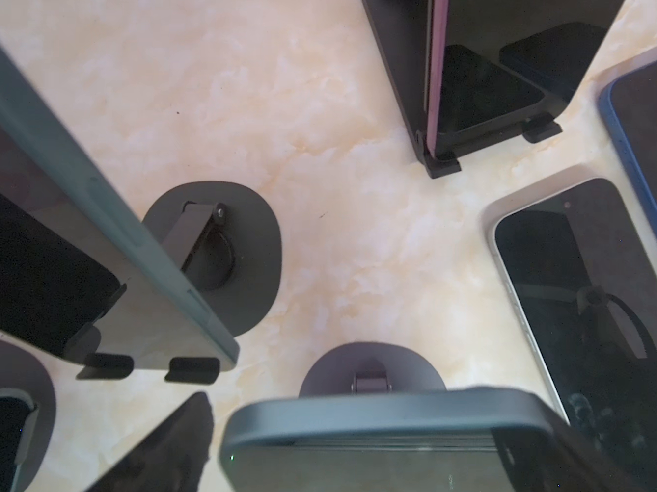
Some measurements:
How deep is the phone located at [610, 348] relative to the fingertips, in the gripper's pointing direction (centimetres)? 5.9 cm
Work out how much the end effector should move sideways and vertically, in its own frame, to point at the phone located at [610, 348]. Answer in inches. 5.1 in to the right, then 1.5 in down
